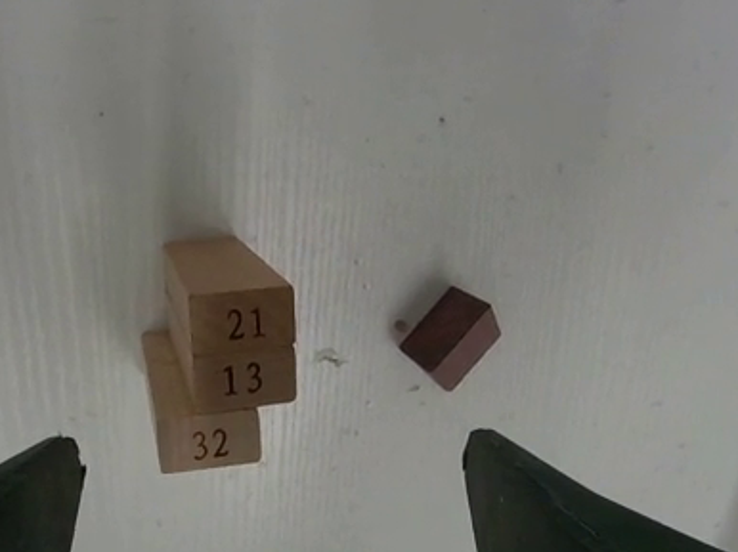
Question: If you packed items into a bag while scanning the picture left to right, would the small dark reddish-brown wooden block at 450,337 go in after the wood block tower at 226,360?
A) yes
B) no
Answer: A

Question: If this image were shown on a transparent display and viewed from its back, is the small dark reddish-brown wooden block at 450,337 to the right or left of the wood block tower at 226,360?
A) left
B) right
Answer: A

